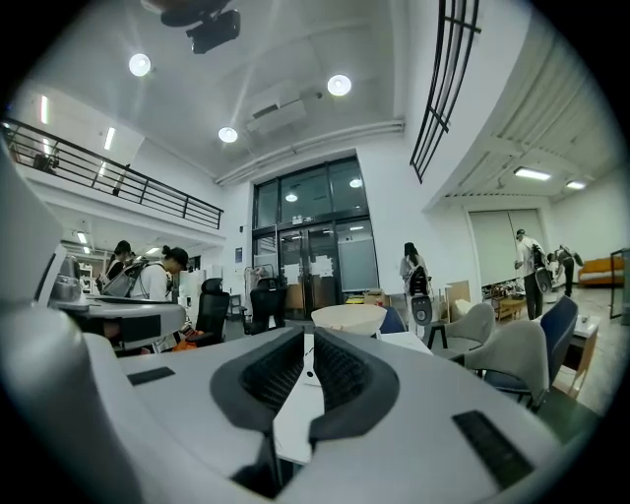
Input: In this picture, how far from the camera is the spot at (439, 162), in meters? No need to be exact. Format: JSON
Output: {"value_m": 1.73}
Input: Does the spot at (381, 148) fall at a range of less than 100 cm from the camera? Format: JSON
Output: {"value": false}
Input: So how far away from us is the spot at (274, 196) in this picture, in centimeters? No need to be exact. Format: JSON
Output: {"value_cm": 447}
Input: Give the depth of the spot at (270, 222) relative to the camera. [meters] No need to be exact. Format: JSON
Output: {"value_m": 4.37}
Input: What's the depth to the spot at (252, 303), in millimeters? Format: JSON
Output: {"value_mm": 1665}
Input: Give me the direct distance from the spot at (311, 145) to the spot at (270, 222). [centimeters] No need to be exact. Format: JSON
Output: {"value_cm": 253}
